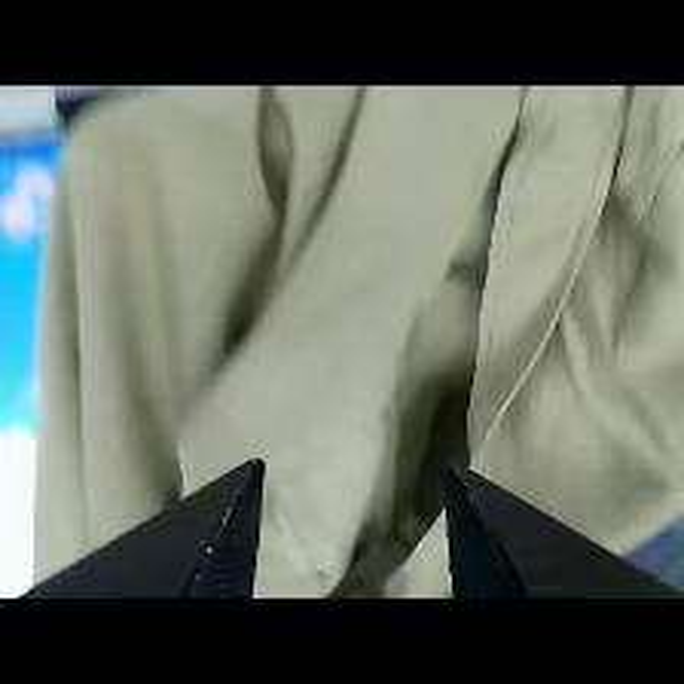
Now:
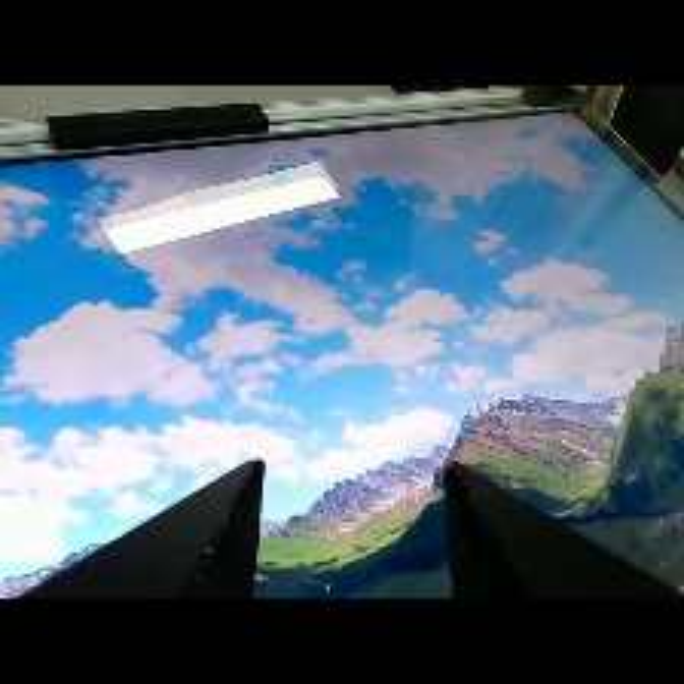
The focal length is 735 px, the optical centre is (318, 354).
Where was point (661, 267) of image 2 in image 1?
out of view
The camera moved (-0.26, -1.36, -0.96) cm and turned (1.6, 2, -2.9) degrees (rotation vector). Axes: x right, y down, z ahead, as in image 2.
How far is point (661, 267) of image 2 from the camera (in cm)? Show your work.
In image 1: out of view, so can't triangulate
Depth by eye ≈ 100.1 cm
